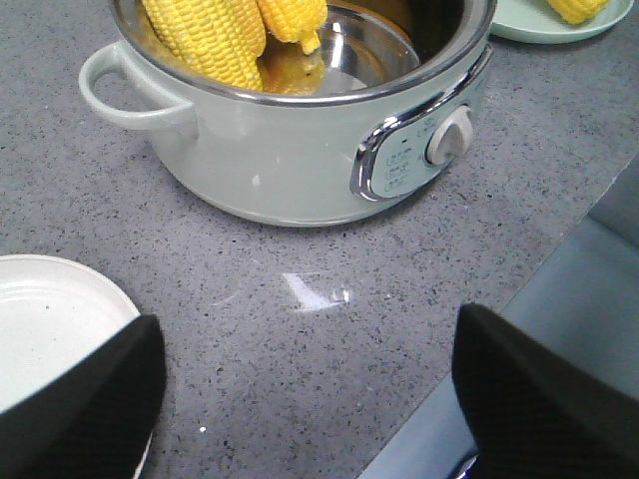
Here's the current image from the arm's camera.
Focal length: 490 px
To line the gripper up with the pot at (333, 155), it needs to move 1.7 centimetres to the right.
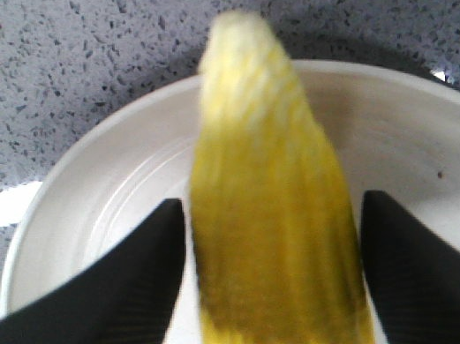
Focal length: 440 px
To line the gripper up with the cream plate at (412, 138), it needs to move 4.3 centimetres to the right.
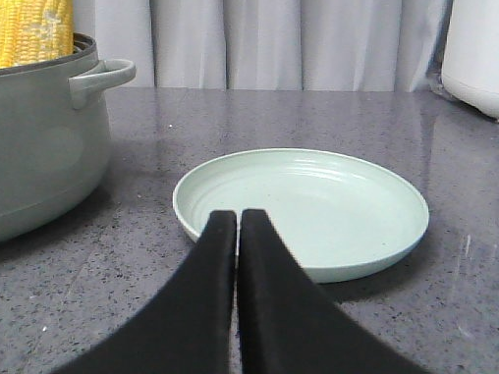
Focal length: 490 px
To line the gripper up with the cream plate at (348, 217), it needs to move 9.1 centimetres to the right.
